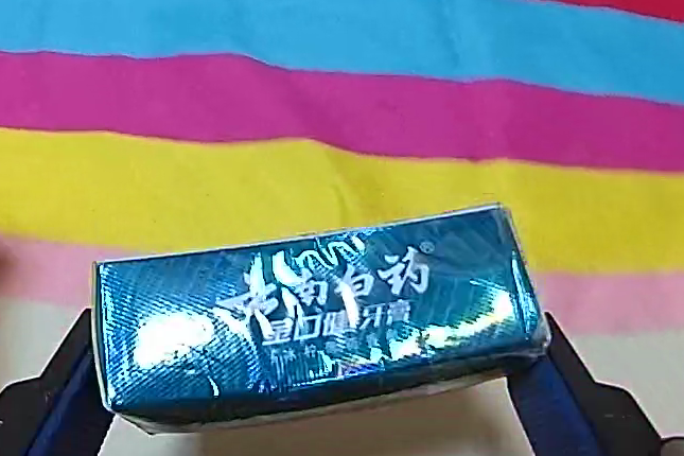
How wide should I open the fingers to get around the shiny teal toothpaste box in inches?
1.0 inches
